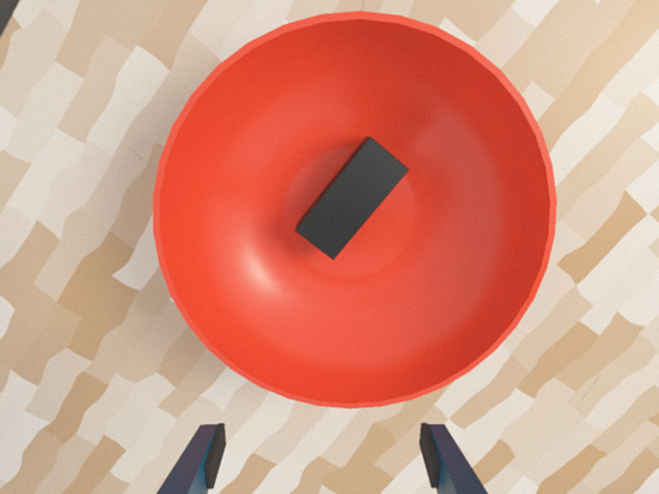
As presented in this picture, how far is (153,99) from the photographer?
0.230 metres

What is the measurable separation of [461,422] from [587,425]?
0.270 ft

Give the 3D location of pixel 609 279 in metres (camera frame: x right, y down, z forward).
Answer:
(0.166, 0.019, 0.256)

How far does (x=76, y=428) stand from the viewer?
0.918ft

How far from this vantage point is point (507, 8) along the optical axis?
0.721ft

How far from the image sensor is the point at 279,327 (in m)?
0.240

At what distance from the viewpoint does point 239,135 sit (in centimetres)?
21.6

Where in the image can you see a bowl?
(411,253)

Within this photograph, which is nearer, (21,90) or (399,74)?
(399,74)

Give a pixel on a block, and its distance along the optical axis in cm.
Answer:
[350,198], 21.4 cm

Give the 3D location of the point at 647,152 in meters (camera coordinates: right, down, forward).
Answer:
(0.175, -0.052, 0.238)

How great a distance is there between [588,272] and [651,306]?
47 mm

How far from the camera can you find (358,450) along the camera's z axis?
28.5cm

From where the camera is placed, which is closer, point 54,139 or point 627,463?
point 54,139

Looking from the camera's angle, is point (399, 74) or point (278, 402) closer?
point (399, 74)

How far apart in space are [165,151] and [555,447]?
11.69 inches

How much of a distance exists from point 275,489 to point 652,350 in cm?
25.8

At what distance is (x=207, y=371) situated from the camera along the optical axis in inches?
10.62

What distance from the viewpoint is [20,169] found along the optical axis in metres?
0.238
